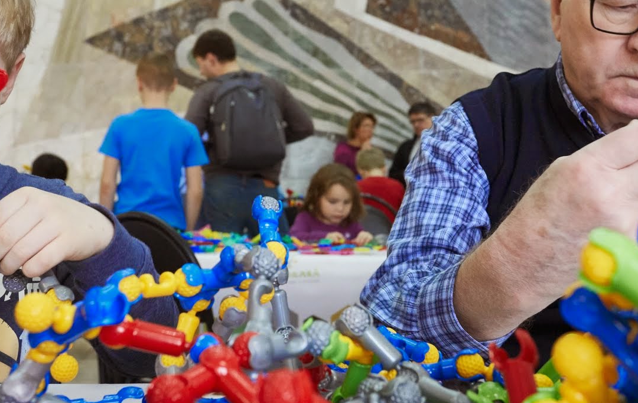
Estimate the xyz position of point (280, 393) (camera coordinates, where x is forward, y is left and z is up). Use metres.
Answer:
(0.46, 0.02, -0.10)

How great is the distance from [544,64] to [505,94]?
5.67 metres

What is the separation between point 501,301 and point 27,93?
21.0 ft

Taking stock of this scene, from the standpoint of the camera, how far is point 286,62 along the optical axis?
23.0 ft

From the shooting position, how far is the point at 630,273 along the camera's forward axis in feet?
1.32

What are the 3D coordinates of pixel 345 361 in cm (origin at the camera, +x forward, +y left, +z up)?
(70, -2, -13)

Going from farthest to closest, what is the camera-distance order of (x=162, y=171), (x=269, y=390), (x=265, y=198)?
(x=162, y=171), (x=265, y=198), (x=269, y=390)

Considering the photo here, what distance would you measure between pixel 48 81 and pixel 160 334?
664 cm

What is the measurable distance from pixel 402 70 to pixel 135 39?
2.19 meters

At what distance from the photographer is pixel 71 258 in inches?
39.8

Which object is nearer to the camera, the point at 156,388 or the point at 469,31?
the point at 156,388

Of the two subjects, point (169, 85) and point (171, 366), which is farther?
point (169, 85)

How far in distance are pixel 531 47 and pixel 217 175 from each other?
3.64 m

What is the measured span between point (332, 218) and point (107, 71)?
3.52m

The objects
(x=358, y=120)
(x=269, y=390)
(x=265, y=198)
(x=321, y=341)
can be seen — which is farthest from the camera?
(x=358, y=120)

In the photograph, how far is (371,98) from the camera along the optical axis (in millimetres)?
7005

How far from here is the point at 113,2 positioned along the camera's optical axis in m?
6.91

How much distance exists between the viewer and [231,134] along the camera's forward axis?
14.1ft

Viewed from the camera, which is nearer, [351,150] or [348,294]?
[348,294]

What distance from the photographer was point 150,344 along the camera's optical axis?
0.60m

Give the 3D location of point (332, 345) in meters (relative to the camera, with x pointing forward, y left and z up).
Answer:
(0.63, -0.01, -0.11)

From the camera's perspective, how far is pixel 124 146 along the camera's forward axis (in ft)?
12.3

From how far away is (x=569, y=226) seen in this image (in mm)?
871
